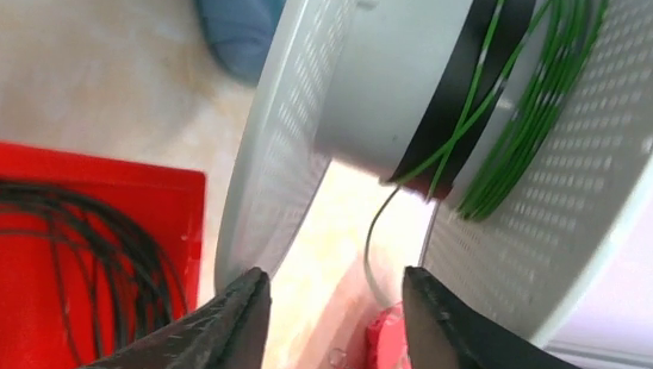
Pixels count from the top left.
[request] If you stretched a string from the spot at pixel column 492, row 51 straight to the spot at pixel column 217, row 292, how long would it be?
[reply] 9.5cm
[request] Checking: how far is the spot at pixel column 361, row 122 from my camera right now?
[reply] 14.9cm
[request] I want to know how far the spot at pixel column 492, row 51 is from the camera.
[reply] 13.7cm
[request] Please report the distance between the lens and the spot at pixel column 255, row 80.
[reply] 35.1cm
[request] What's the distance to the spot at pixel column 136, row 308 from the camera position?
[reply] 22.0cm
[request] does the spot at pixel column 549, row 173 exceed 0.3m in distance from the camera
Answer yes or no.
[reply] no
